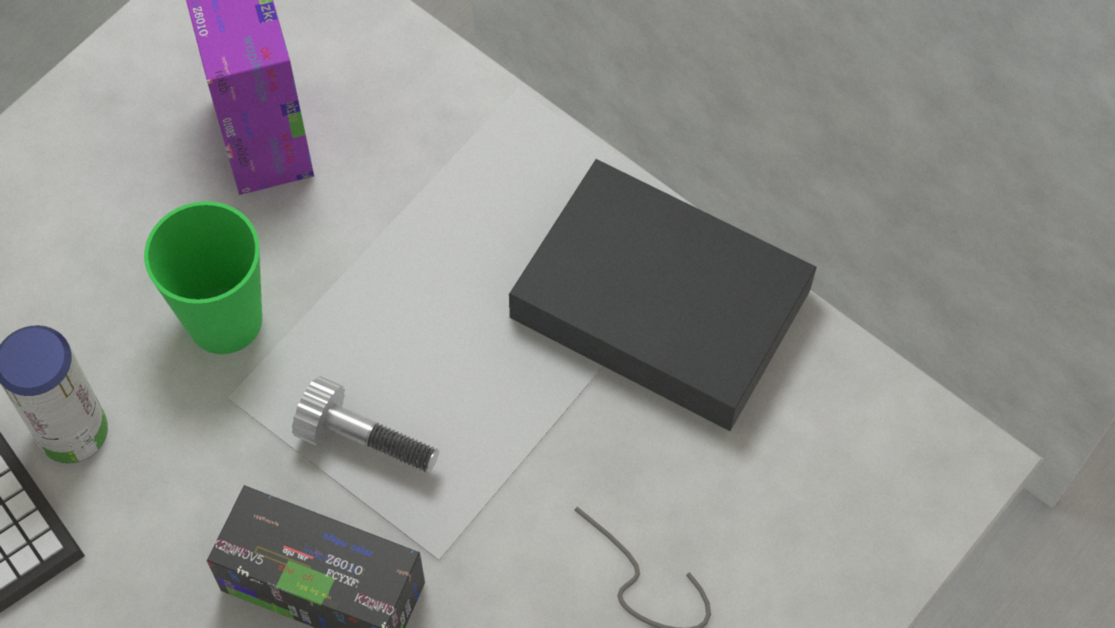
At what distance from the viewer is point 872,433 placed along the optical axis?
1.46 metres

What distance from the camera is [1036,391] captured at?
196.8cm

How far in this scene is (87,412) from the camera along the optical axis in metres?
1.40

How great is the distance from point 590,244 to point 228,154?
284 mm

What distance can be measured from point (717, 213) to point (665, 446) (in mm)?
745

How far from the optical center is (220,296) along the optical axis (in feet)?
4.54

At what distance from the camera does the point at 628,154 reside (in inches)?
87.01

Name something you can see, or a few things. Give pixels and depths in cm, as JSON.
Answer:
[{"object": "bolt", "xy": [331, 416], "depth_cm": 142.8}, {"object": "can", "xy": [52, 394], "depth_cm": 133.9}]

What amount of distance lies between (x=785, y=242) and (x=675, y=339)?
0.68 metres

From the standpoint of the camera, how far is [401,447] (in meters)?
1.42

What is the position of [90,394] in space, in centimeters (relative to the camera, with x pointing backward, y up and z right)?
(-140.0, -5.7, -33.4)

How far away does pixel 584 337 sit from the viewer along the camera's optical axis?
4.780 feet

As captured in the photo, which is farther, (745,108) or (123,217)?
(745,108)

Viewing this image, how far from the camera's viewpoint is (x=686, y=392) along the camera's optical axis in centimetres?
144.3

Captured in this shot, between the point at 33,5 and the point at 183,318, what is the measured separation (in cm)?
111.7

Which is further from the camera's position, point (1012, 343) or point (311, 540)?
point (1012, 343)

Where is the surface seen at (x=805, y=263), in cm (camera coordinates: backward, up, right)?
(-147.6, 3.8, 18.7)

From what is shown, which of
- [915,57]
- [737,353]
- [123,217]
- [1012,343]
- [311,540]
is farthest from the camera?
[1012,343]
